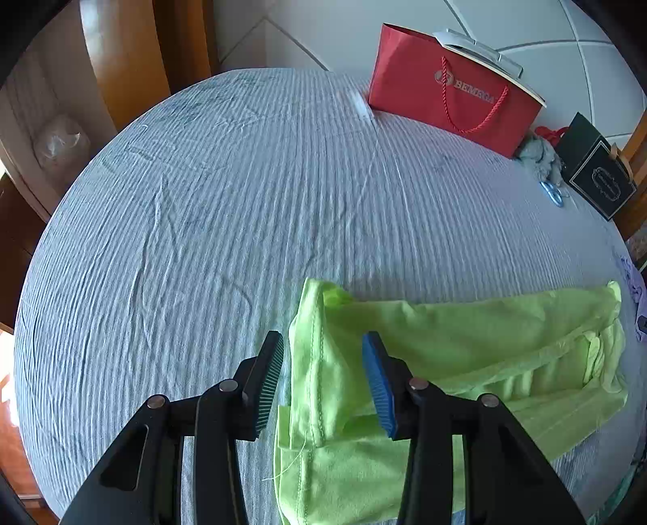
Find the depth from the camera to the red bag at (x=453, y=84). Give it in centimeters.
23.3 cm
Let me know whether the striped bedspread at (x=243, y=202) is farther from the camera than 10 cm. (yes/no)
yes
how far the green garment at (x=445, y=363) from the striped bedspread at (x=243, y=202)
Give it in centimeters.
22.1 cm
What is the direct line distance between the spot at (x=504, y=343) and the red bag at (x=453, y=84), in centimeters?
33.4 cm
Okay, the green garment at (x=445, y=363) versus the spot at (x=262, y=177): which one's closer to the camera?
the green garment at (x=445, y=363)
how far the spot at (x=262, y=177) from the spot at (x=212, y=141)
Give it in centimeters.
11.0 cm
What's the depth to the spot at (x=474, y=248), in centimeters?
21.8 cm
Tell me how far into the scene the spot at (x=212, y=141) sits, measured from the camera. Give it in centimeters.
26.4 cm
